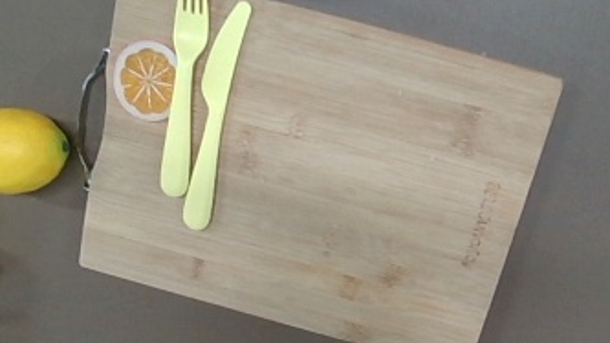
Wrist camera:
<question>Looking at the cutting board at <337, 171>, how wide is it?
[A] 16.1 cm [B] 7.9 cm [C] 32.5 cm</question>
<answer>C</answer>
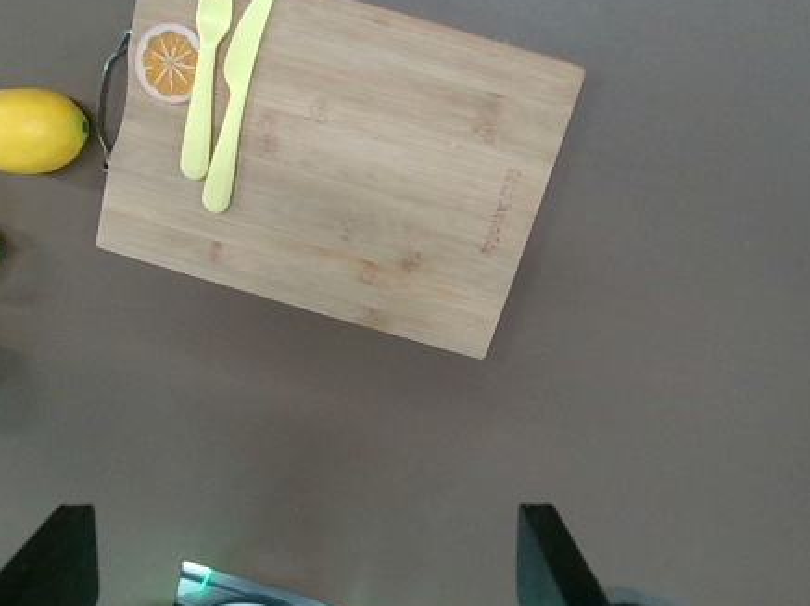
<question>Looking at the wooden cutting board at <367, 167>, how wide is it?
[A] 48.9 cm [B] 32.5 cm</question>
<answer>B</answer>
